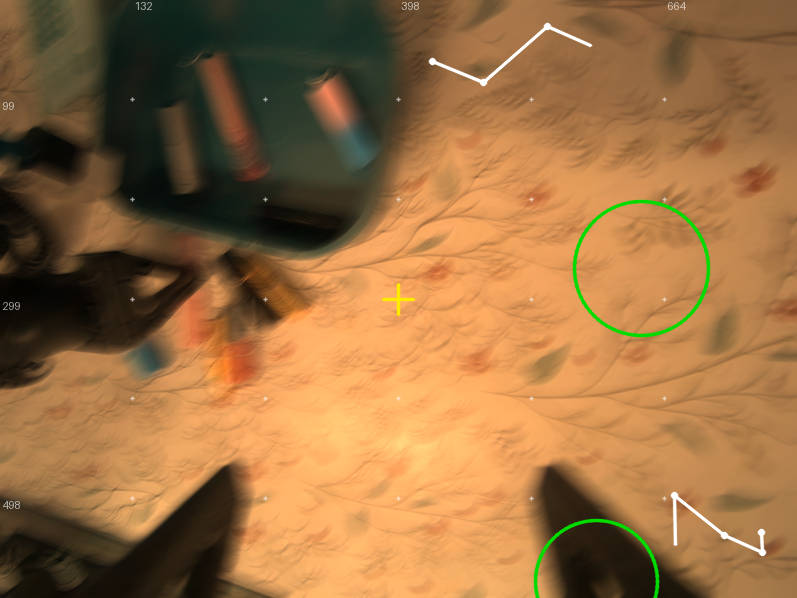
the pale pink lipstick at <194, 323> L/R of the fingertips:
left
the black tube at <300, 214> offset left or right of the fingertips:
8.0 centimeters to the left
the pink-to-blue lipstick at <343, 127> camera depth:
26.0 centimeters
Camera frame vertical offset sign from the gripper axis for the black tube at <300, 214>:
up
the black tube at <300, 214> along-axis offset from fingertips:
21.3 centimeters
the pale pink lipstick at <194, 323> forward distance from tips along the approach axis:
21.7 centimeters
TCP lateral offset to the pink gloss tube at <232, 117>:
14.1 centimeters to the left
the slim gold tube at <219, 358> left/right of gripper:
left
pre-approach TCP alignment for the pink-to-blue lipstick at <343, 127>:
4.2 centimeters to the left, 7.9 centimeters up
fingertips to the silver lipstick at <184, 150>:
19.0 centimeters to the left, 6.0 centimeters up, 25.7 centimeters forward
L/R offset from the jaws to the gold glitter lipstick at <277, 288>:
10.5 centimeters to the left
